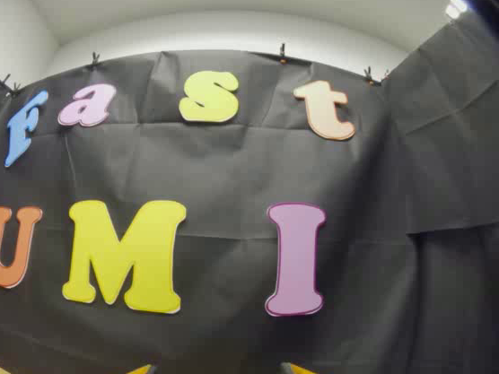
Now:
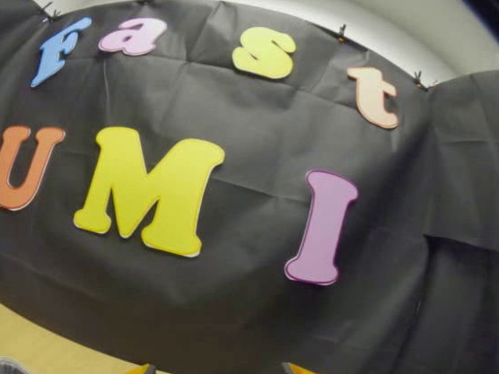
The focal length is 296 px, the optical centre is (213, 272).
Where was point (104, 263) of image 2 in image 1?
[96, 329]
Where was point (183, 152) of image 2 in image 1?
[148, 215]
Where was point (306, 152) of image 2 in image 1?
[266, 188]
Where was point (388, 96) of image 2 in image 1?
[339, 105]
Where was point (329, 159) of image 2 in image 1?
[290, 188]
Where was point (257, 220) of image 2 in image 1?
[229, 265]
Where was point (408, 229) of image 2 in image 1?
[389, 233]
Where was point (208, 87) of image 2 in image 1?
[163, 145]
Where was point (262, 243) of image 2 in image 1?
[238, 287]
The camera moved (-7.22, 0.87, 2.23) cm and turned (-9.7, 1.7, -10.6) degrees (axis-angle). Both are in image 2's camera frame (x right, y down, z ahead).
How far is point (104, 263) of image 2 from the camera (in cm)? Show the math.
In image 1: (96, 329)
Lens distortion: too large to triangulate
Estimated depth ≈ 73.7 cm
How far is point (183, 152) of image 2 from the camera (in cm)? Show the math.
In image 1: (148, 215)
Lens distortion: too large to triangulate
Estimated depth ≈ 69.5 cm
